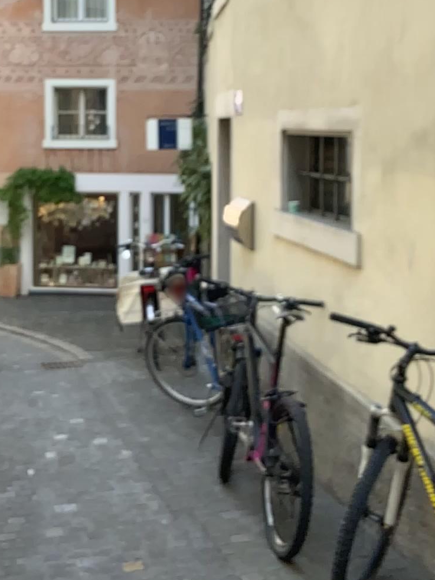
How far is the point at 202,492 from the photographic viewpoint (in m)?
5.01

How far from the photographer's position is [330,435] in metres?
4.90

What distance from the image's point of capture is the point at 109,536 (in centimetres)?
441

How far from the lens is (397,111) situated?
4015 millimetres

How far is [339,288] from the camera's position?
478cm

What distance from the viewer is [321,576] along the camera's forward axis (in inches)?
155

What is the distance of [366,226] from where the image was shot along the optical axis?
14.5 feet
